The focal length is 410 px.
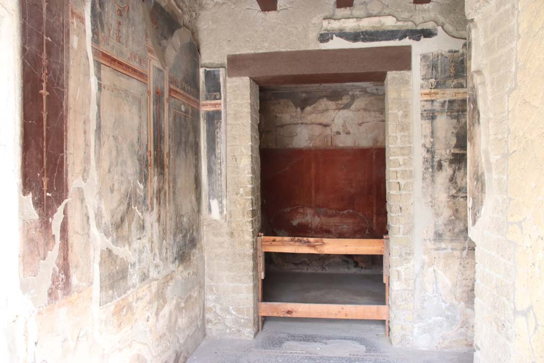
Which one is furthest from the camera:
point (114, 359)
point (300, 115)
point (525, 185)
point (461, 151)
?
point (300, 115)

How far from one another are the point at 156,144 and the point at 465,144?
265 cm

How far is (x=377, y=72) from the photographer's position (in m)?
3.78

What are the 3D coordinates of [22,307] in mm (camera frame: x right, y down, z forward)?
(-1037, 526, 1708)

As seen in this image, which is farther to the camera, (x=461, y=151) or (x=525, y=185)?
(x=461, y=151)

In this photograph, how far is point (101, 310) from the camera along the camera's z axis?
228 cm

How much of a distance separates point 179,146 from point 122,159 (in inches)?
35.5

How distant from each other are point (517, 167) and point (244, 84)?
8.60 ft

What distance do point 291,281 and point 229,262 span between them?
1840 mm

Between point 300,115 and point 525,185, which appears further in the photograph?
point 300,115

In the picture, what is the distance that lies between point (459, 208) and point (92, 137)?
10.0 feet

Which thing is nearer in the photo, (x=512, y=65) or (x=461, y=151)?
(x=512, y=65)

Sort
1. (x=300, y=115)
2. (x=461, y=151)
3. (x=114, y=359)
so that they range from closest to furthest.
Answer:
(x=114, y=359)
(x=461, y=151)
(x=300, y=115)

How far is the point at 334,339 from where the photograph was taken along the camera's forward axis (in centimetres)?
395

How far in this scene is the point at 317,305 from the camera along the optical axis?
4.06 metres

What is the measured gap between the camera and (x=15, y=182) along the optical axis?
1681 mm

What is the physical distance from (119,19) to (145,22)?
37 centimetres

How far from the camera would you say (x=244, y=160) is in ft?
12.9

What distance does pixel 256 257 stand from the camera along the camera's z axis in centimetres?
408

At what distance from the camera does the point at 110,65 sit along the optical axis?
7.94 ft

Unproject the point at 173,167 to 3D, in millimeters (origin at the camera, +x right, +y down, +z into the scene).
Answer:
(-788, -115, 3287)

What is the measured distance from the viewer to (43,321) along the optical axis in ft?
6.02

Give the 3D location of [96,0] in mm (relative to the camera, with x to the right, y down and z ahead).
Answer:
(-978, -1013, 2297)
